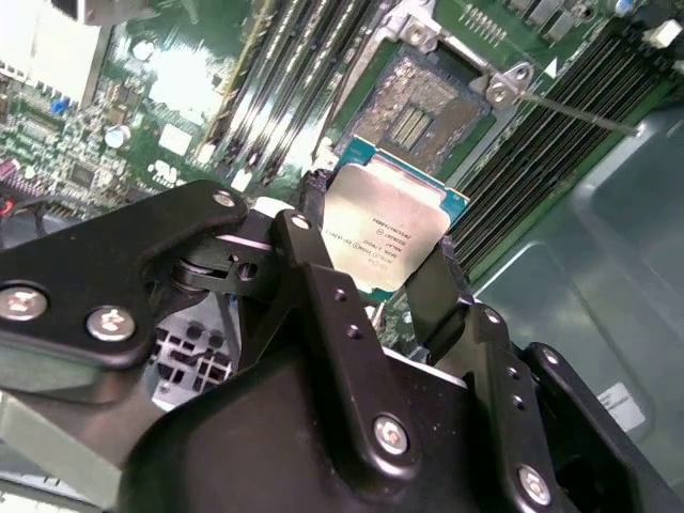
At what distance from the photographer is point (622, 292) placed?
17.0 cm

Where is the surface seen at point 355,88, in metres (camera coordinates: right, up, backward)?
(0.007, 0.076, -0.192)

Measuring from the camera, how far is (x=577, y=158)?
0.208m

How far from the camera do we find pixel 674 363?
14.1cm

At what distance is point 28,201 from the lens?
0.731ft

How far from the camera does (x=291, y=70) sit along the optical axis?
18.8cm

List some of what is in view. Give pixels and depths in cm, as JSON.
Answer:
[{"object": "thin metal lever", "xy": [581, 113], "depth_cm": 19.5}, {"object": "cpu", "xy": [390, 227], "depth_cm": 14.7}]

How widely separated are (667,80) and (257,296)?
206 mm

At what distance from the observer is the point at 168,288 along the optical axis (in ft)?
0.328

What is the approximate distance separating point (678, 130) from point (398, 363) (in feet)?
0.604

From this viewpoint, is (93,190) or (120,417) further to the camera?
(93,190)

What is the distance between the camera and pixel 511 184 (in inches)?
8.61

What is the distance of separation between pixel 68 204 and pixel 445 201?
0.677 feet

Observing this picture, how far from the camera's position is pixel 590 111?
196 millimetres

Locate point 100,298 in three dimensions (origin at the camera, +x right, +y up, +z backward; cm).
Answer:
(-3.7, -0.7, -6.4)

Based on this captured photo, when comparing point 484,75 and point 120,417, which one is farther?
point 484,75

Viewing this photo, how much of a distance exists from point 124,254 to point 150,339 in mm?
19

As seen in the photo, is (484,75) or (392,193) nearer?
(392,193)
